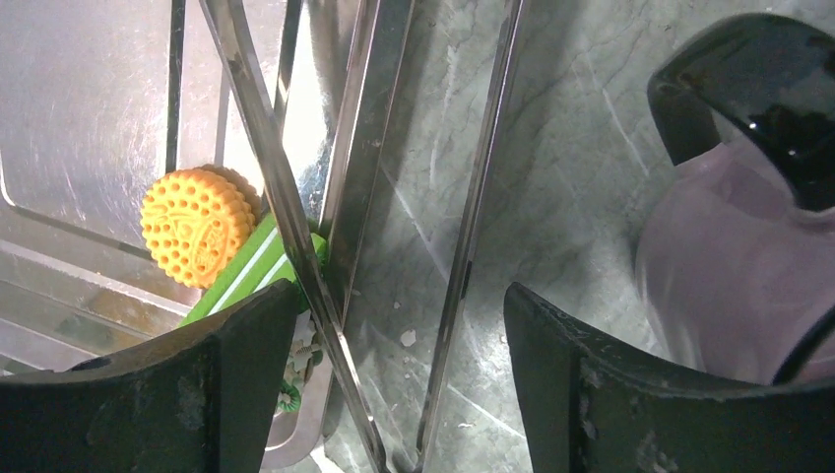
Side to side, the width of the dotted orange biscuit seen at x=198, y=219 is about 4.2 cm.
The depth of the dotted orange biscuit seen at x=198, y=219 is 16.4 cm.
